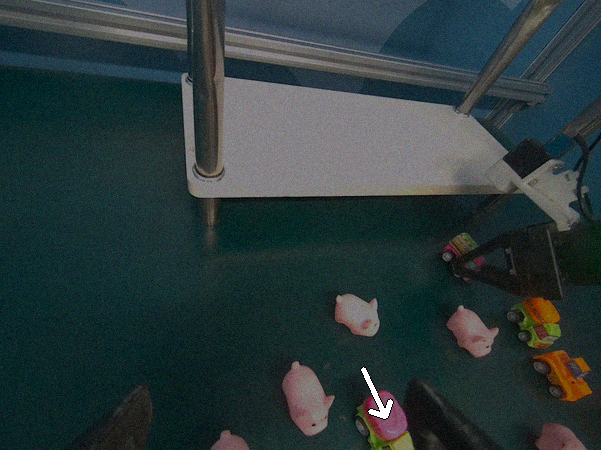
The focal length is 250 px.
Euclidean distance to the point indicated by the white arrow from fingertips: 145 mm
